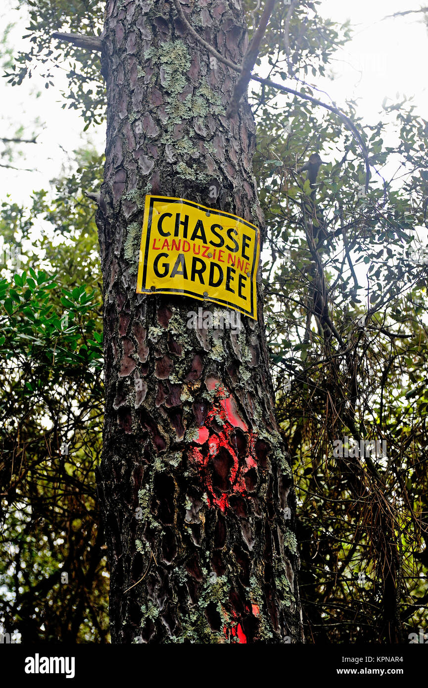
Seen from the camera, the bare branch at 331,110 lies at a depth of 1.73 meters.
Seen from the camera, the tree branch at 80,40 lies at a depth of 1.70 meters.
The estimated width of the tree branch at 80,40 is 0.03 meters.
